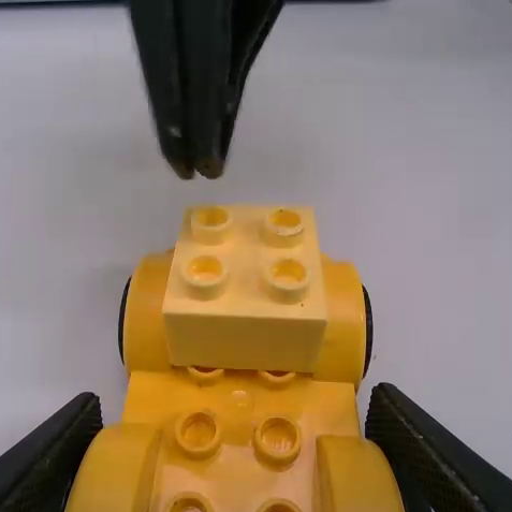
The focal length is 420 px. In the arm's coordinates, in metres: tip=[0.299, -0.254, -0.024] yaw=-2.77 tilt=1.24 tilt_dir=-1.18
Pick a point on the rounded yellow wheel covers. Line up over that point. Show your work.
Rounded yellow wheel covers: at (345, 323)
Going straight down, the gripper lands at: (228, 413)
Offset right in the image ≈ 0.027 m
Offset up in the image ≈ 0.014 m
Image right, in the arm's axes = (cos(yaw), sin(yaw)) = (cos(-2.77), sin(-2.77)) = (-0.932, -0.363)
Image up, in the arm's axes = (-sin(yaw), cos(yaw)) = (0.363, -0.932)
Move = offset right × image right + offset up × image up = 0.027 × (-0.932, -0.363) + 0.014 × (0.363, -0.932) = (-0.020, -0.023) m
Target = tip + move = (0.299, -0.254) + (-0.020, -0.023) = (0.279, -0.277) m
Distance to move = √((-0.020)² + (-0.023)²) = 0.030 m
Lined up before moving (within 0.02 m)? 0.030 ≥ 0.02, so no
